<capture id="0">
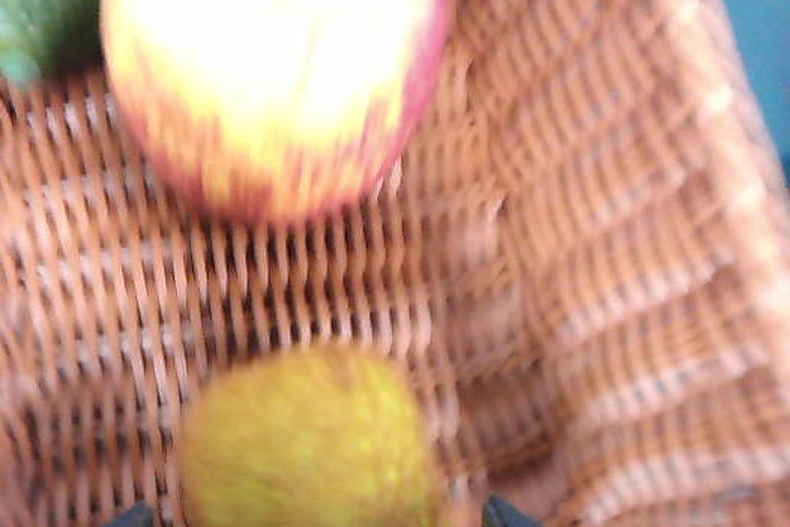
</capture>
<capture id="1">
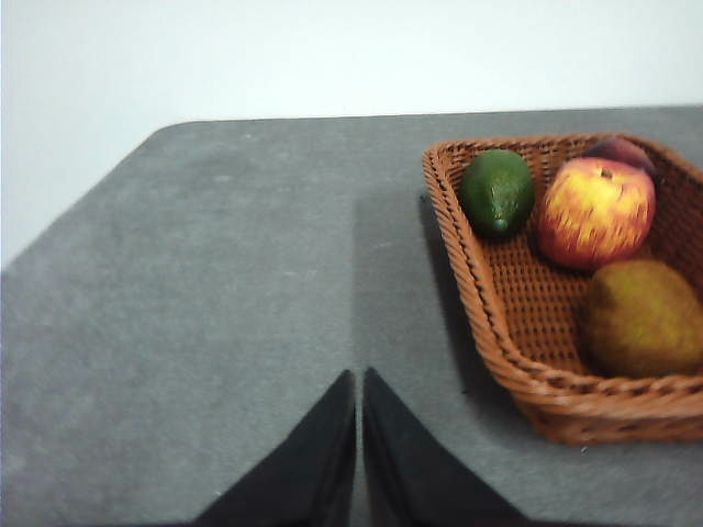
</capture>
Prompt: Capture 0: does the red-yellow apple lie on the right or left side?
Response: Left

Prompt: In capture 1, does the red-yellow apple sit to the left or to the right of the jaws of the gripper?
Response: Right

